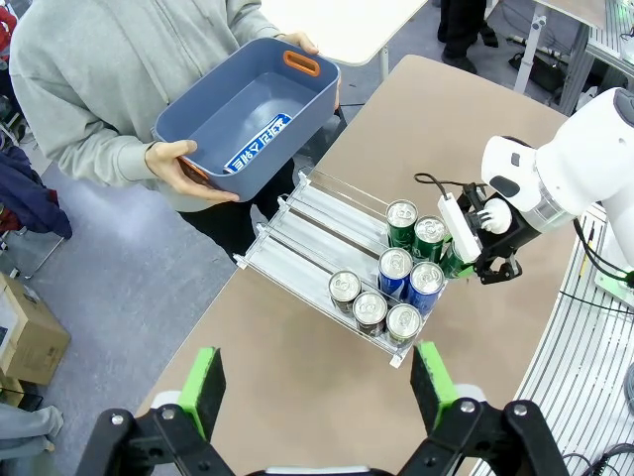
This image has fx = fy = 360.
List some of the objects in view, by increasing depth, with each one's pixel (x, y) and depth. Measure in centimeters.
1. blue can: [427, 280], 50.9 cm
2. black can: [369, 309], 52.2 cm
3. blue can: [394, 264], 52.9 cm
4. black can: [344, 286], 54.6 cm
5. white table: [351, 33], 102.4 cm
6. cardboard box: [33, 343], 142.4 cm

